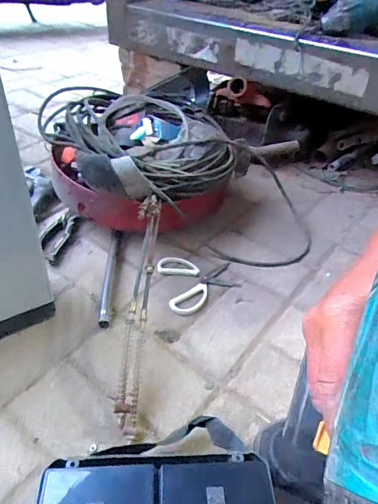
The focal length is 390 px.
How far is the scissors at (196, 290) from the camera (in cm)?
66.9
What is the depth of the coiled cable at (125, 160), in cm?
73.9
